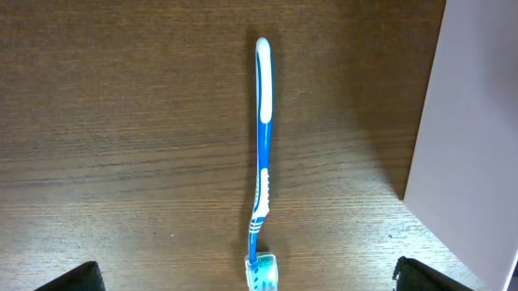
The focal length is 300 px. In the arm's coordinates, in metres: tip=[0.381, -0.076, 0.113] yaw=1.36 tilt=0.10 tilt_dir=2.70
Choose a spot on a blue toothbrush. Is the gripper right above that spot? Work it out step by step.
Blue toothbrush: at (259, 261)
Where the gripper would land: (248, 155)
Gap right in the picture ≈ 0.009 m
Gap up in the picture ≈ -0.083 m
Picture right, in the arm's axes = (cos(yaw), sin(yaw)) = (cos(1.36), sin(1.36)) = (0.209, 0.978)
Picture up, in the arm's axes = (-sin(yaw), cos(yaw)) = (-0.978, 0.209)
Move = gap right × picture right + gap up × picture up = 0.009 × (0.209, 0.978) + (-0.083) × (-0.978, 0.209) = (0.083, -0.009) m
New position = tip + move = (0.381, -0.076) + (0.083, -0.009) = (0.464, -0.085) m
Length of the move = √(0.083² + (-0.009)²) = 0.083 m
Lined up (within 0.02 m)? 0.083 ≥ 0.02, so no
